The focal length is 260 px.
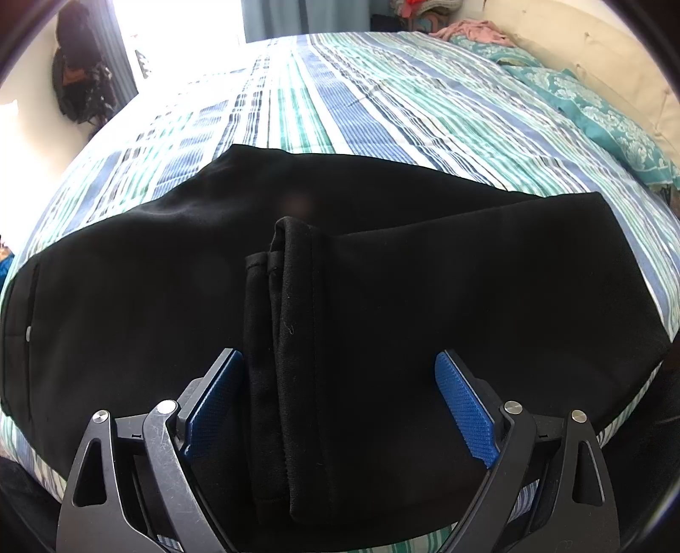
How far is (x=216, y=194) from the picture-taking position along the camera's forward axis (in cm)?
15.9

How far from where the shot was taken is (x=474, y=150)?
0.783 feet

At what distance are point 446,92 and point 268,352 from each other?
0.549 meters

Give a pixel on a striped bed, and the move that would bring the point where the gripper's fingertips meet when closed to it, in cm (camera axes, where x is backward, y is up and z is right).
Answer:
[360, 107], offset (-16.7, 27.0, 3.1)

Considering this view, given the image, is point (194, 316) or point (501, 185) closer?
point (194, 316)

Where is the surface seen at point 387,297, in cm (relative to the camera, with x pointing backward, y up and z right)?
(-12.4, -0.7, 2.4)

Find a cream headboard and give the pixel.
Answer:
(594, 50)

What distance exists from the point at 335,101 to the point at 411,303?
1.088 ft

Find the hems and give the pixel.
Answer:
[290,264]

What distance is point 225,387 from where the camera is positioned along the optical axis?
0.090 m

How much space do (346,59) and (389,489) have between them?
0.820m

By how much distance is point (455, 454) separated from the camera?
88 mm

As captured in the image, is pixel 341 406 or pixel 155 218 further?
pixel 155 218

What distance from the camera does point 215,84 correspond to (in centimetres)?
45.0

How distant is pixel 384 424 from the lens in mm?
99

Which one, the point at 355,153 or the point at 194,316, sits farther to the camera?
the point at 355,153

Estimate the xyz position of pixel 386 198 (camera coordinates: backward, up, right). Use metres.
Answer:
(-0.156, 0.052, 0.030)

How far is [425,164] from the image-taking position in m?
0.210

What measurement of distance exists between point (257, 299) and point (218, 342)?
1.15 inches

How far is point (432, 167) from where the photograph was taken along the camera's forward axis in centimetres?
20.8
